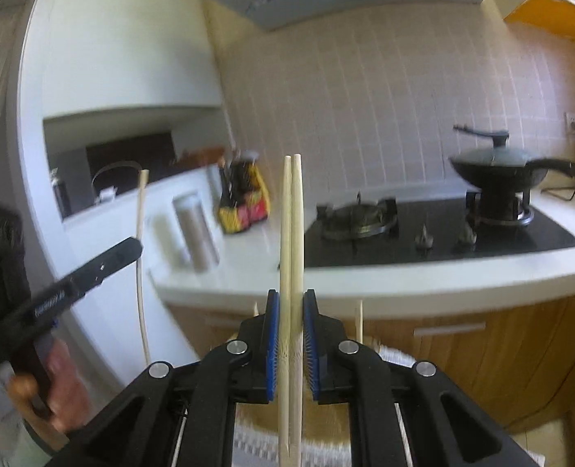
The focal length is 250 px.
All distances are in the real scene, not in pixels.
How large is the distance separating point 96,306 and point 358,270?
0.587 m

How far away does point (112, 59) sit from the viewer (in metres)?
0.455

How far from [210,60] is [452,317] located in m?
1.203

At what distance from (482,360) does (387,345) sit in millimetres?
233

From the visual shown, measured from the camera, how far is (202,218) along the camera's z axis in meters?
0.593

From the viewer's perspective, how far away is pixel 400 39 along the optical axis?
2.068ft

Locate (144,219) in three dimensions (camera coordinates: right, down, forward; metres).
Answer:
(-0.390, -0.039, 0.606)

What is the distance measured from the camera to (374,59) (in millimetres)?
704

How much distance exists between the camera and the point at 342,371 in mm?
69

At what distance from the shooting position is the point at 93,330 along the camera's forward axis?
419mm

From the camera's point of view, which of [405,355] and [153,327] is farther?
[153,327]

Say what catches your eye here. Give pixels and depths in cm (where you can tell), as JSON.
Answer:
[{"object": "patterned cloth", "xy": [322, 458]}, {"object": "lidded black wok", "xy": [493, 169], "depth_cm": 40.0}, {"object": "white counter", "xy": [374, 283], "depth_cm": 40.4}, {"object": "black gas hob", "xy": [435, 234]}, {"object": "steel cylinder", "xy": [194, 234], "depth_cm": 58.6}]

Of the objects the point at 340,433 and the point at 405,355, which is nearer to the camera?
the point at 340,433

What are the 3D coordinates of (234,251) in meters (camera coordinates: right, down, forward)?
(-0.151, 0.052, 0.711)

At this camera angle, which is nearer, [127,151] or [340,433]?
[340,433]

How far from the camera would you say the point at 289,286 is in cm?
11.8

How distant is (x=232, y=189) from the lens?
2.798 feet

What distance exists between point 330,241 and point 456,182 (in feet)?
1.853
